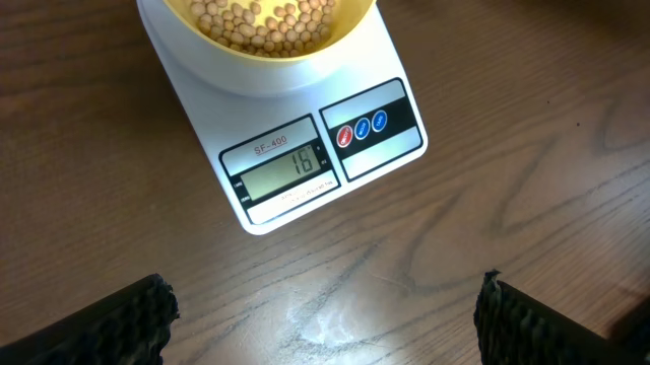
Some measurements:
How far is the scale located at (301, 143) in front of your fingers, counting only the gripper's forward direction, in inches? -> 5.6
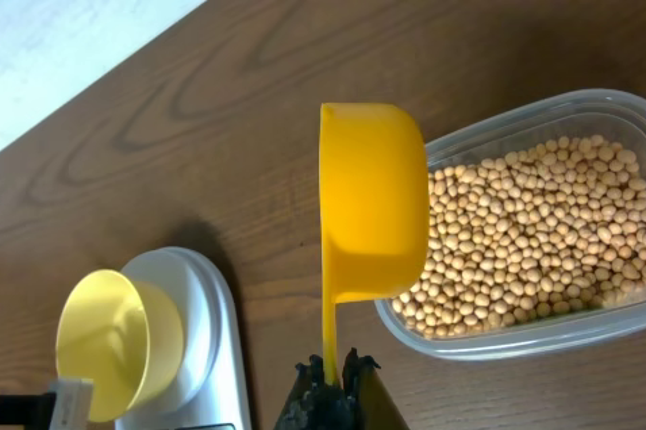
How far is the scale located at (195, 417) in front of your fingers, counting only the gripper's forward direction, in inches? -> 7.8
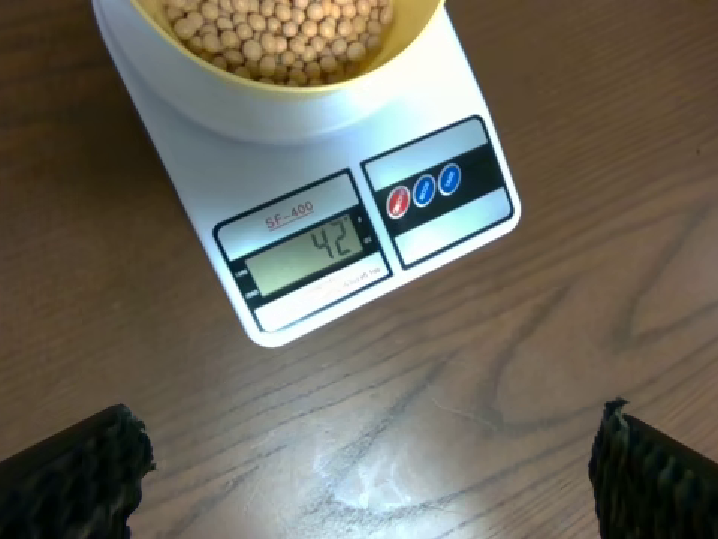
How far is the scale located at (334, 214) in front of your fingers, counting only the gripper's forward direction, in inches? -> 5.6
